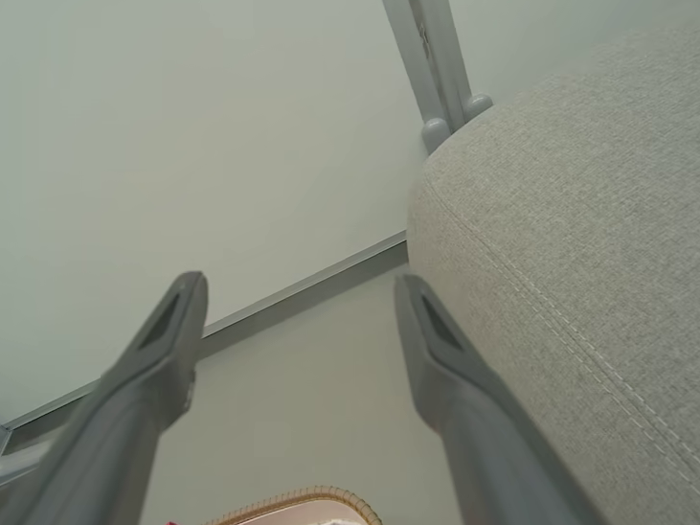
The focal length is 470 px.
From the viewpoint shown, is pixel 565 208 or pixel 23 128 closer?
pixel 565 208

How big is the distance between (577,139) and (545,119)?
48 mm

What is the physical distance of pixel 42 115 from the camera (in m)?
0.599

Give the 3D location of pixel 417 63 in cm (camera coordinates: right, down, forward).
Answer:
(9.0, -27.1, 68.2)

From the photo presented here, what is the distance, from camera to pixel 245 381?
0.782 metres

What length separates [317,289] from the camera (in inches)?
33.36

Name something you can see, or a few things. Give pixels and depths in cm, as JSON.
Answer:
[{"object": "basket", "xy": [284, 503], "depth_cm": 42.2}]

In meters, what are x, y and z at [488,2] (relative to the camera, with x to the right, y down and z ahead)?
(0.178, -0.339, 0.663)

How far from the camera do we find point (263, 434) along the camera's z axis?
26.63 inches

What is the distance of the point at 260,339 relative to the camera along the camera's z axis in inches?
33.52

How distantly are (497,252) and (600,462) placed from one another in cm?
14.0

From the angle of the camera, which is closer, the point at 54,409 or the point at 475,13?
the point at 475,13

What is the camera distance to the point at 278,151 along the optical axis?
2.299 feet

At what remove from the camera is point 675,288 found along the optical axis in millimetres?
237

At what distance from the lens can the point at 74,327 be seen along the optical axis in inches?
30.01

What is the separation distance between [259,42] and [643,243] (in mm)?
530

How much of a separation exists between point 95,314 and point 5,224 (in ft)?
0.654

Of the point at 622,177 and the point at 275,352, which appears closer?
the point at 622,177
